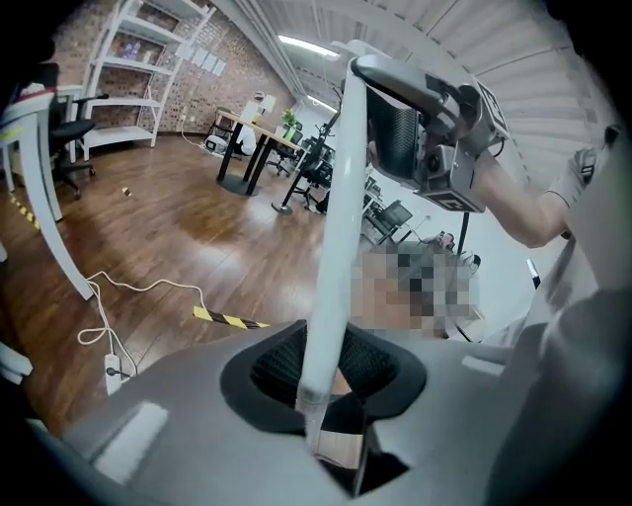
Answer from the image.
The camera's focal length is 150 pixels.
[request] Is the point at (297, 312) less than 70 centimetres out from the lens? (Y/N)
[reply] N.
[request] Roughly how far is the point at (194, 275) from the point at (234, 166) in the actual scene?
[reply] Approximately 215.9 centimetres.
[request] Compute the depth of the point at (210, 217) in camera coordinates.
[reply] Approximately 105.5 centimetres.
